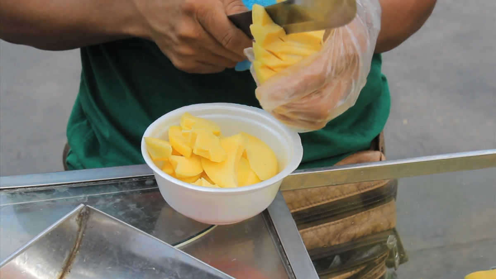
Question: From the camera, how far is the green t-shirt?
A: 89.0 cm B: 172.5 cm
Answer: A

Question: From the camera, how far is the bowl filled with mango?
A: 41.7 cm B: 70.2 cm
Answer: B

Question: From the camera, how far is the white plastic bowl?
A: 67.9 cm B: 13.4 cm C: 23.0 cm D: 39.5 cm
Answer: A

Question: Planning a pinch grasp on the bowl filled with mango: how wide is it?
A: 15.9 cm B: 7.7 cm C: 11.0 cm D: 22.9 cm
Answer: A

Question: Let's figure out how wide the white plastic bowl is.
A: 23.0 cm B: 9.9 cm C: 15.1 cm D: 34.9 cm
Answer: C

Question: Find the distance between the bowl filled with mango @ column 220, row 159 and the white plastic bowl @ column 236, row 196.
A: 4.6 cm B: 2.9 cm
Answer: A

